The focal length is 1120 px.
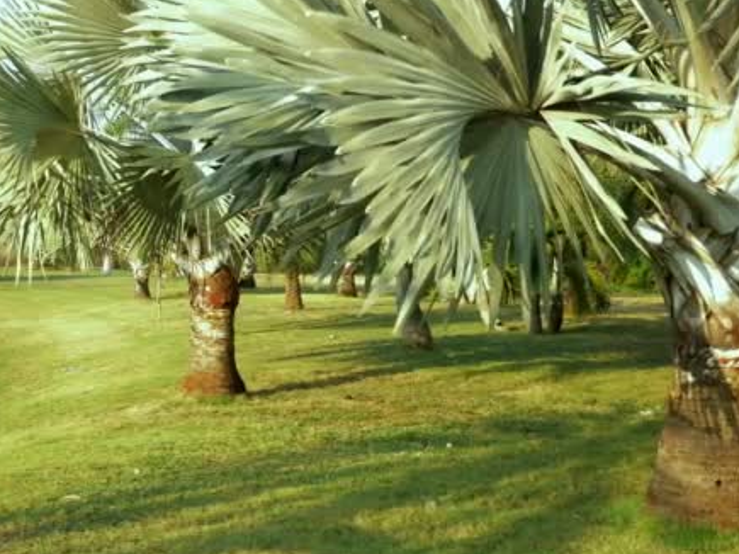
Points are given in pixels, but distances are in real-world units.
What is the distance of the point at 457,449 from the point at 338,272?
15.7 feet

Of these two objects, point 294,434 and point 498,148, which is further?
point 294,434

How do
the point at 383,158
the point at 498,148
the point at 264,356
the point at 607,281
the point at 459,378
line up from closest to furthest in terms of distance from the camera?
the point at 383,158 → the point at 498,148 → the point at 459,378 → the point at 264,356 → the point at 607,281

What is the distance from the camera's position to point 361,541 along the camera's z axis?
740 centimetres

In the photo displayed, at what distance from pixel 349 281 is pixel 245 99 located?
3484 centimetres

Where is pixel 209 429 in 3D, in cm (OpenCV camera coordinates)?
(-175, 167, 1218)

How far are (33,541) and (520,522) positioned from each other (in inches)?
133

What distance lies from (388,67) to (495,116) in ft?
3.10

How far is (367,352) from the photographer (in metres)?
20.6

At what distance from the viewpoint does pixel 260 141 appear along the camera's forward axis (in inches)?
245

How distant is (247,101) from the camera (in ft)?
20.1

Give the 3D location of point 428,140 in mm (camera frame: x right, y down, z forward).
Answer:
(294, -678, 5569)

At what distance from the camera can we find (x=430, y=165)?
555 cm

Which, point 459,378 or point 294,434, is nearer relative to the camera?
point 294,434

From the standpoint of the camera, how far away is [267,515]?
809 centimetres

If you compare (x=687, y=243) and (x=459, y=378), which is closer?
(x=687, y=243)

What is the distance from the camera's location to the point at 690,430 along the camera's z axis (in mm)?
7575

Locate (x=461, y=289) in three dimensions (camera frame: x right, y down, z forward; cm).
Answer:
(46, 6, 566)

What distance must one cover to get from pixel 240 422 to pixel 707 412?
6.33 m

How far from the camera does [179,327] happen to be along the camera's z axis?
27.8 metres

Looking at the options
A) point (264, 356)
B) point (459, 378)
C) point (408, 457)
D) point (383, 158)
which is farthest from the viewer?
point (264, 356)

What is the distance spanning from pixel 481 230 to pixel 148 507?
3.75 m

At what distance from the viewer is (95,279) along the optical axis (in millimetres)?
53041
